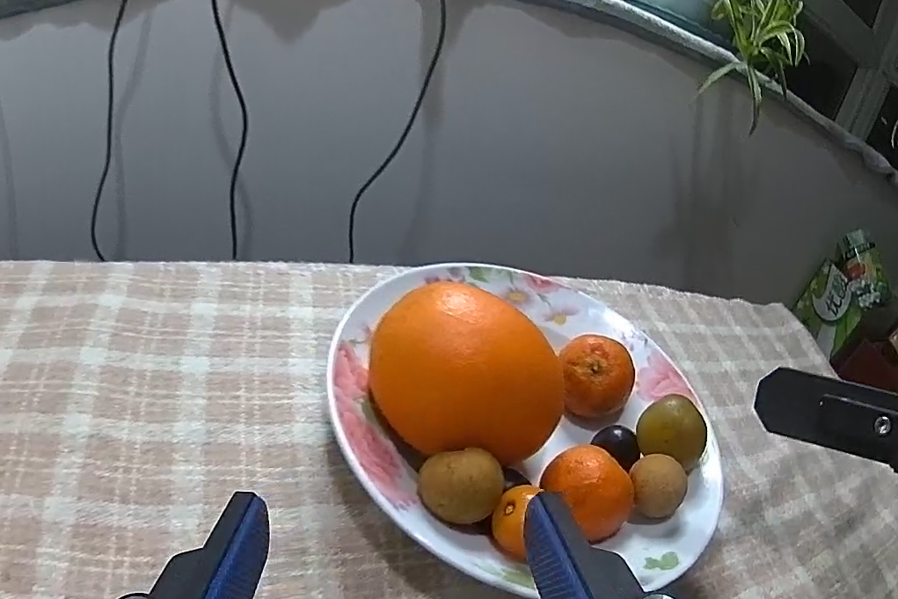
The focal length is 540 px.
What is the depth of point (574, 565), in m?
0.091
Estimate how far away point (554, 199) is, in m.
0.515
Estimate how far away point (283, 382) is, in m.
0.234
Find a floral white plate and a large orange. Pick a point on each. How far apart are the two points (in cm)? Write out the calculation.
Floral white plate: pixel (659, 550), depth ≈ 17.8 cm
Large orange: pixel (463, 371), depth ≈ 17.4 cm
Difference in the image plane ≈ 10.3 cm
Depth difference = 17.8 - 17.4 = 0.4 cm
Distance = √(difference in the image plane² + depth difference²) = √(10.3² + 0.4²) = 10.3 cm
